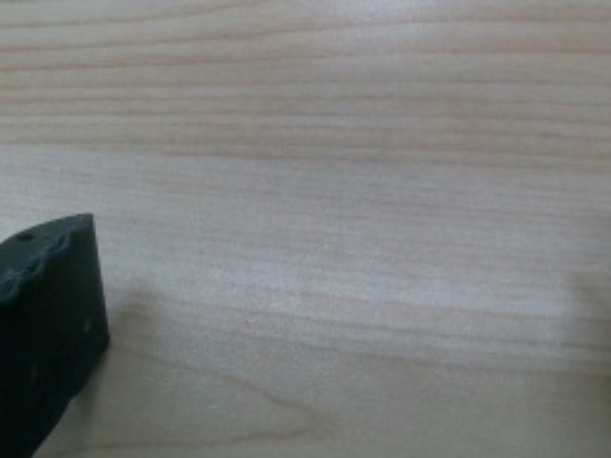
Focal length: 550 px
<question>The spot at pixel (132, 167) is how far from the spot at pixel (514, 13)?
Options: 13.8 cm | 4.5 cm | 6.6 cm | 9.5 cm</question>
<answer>9.5 cm</answer>
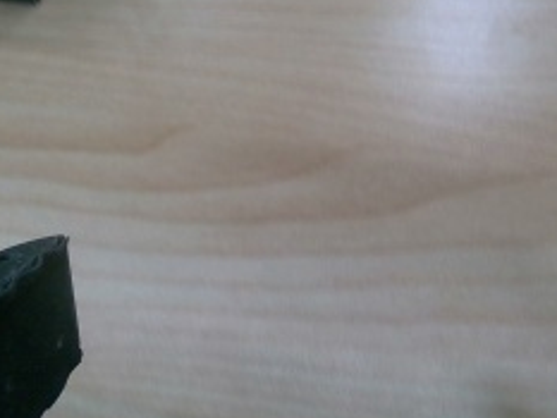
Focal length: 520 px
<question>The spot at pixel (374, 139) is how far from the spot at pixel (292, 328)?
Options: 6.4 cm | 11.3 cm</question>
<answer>6.4 cm</answer>
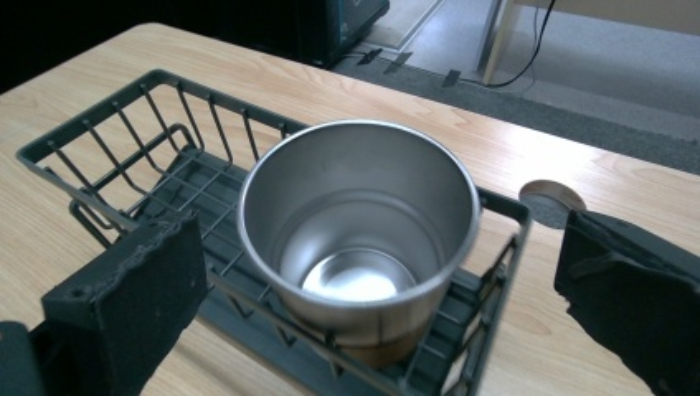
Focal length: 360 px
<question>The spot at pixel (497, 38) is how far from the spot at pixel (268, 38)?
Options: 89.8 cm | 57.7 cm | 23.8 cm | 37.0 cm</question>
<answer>89.8 cm</answer>
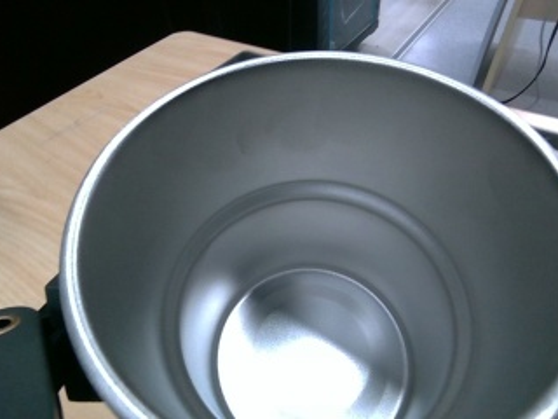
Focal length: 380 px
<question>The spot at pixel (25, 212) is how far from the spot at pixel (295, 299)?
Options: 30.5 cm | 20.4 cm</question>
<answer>30.5 cm</answer>
